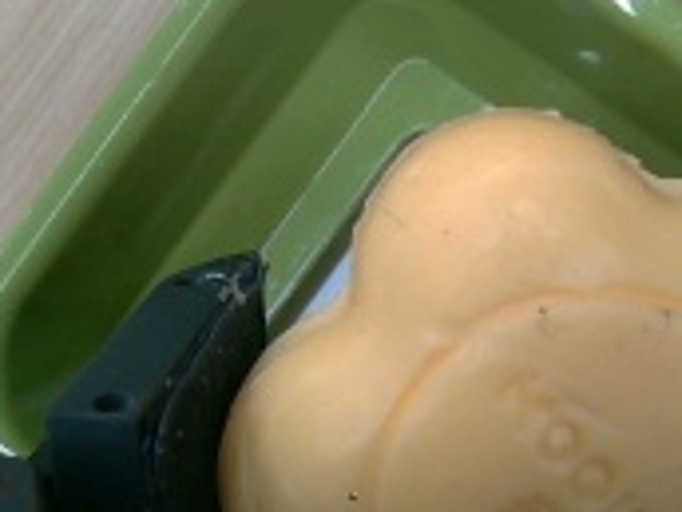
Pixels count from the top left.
The range from the camera to the flower-shaped orange soap bar at <584, 462> is 2.3 inches.
The Euclidean distance from the spot at pixel <259, 375> to the flower-shaped orange soap bar at <584, 462> measures 1.1 inches.
Between the spot at pixel <105, 49> and the green soap dish at <109, 224>, the one lying at greater depth is the spot at pixel <105, 49>.
Between the spot at pixel <588, 208> and the spot at pixel <231, 315>, the lens is nearest to the spot at pixel <588, 208>.
From the camera's viewpoint, the closer of the spot at pixel <49, 29> and the spot at pixel <414, 430> is the spot at pixel <414, 430>.
The image puts the spot at pixel <259, 375> at a depth of 2.8 inches.
